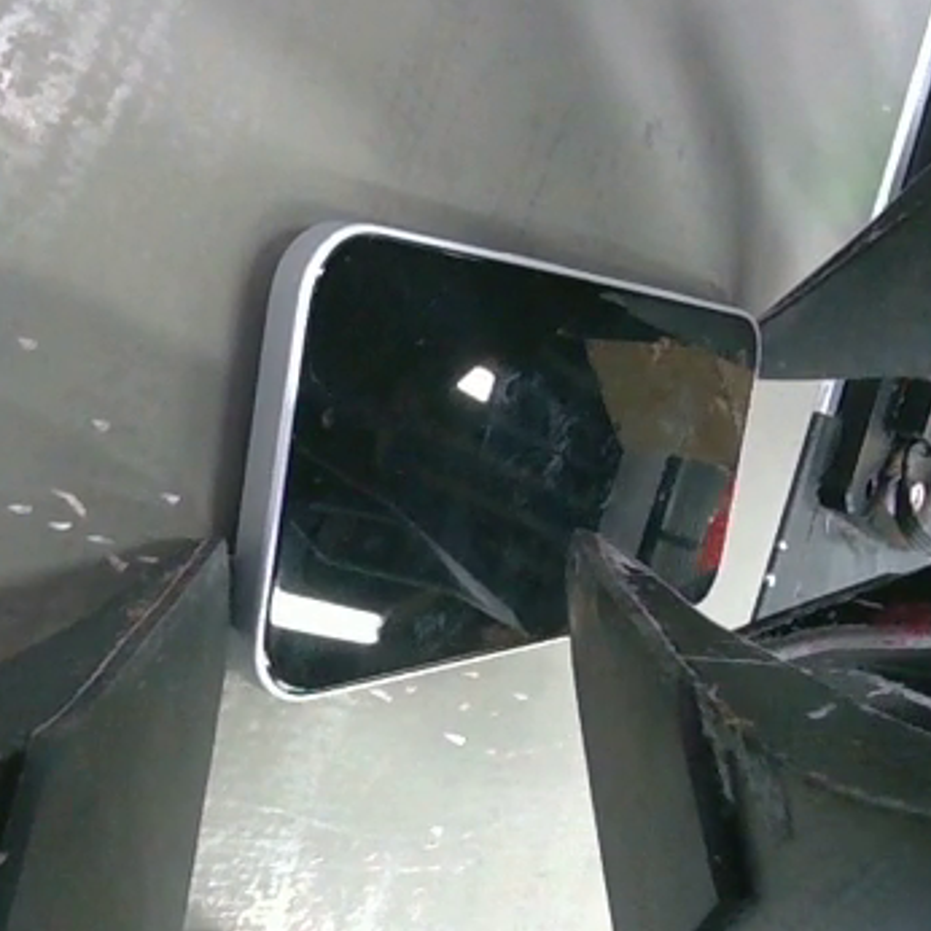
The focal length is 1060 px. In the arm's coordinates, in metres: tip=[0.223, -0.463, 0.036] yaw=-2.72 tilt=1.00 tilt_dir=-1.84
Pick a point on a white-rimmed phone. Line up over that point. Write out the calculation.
White-rimmed phone: at (466, 404)
Spot straight below the gripper: (325, 541)
Gap right in the picture ≈ 0.030 m
Gap up in the picture ≈ 0.018 m
Picture right, in the arm's axes = (cos(yaw), sin(yaw)) = (cos(-2.72), sin(-2.72)) = (-0.912, -0.409)
Picture up, in the arm's axes = (-sin(yaw), cos(yaw)) = (0.409, -0.912)
Move = gap right * picture right + gap up * picture up = 0.030 * (-0.912, -0.409) + 0.018 * (0.409, -0.912) = (-0.020, -0.029) m
Goal = tip + move = (0.223, -0.463) + (-0.020, -0.029) = (0.203, -0.492) m
Distance to move = sqrt((-0.020)^2 + (-0.029)^2) = 0.035 m
Lined up before the move (within 0.02 m)? 0.035 >= 0.02, so no
